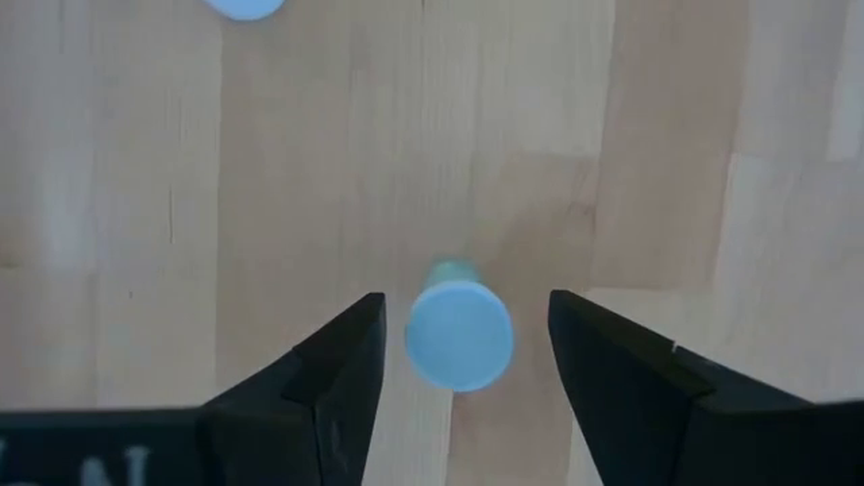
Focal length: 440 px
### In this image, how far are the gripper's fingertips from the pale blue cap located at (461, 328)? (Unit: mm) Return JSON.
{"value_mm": 10}

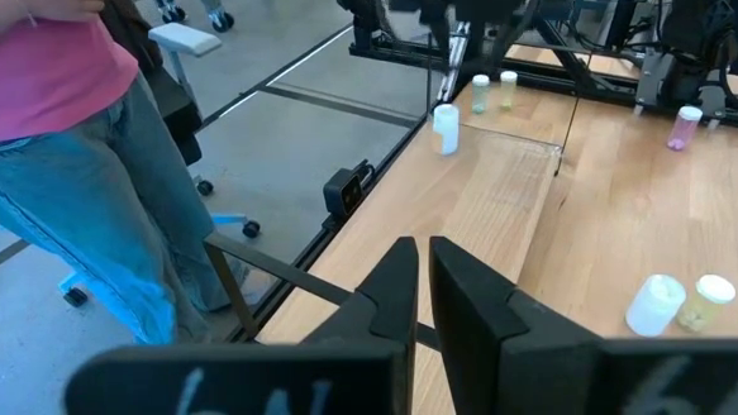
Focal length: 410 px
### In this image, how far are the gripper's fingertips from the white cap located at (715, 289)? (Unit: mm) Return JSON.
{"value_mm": 388}

